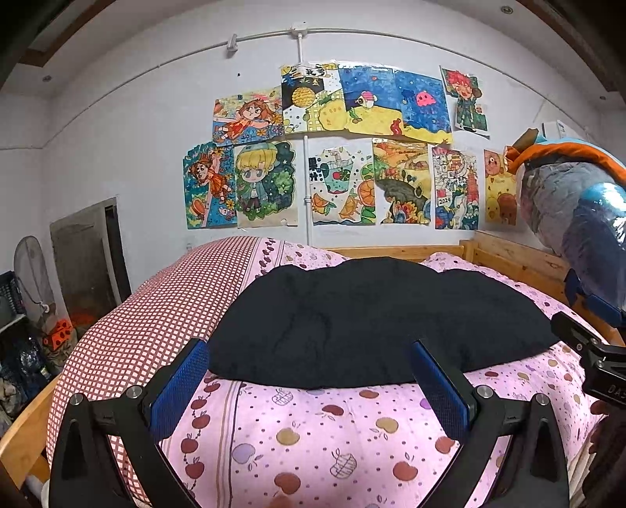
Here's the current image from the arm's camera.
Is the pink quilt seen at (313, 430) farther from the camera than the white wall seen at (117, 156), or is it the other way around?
The white wall.
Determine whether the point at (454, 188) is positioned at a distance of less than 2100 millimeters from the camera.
Yes.
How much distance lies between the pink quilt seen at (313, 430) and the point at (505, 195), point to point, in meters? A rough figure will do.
Roughly 1.33 meters.
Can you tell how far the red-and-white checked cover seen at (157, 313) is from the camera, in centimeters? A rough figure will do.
Roughly 33 centimeters.
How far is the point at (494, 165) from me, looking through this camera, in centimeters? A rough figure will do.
Roughly 85 centimeters.
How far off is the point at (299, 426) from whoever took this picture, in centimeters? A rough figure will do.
Roughly 18 centimeters.
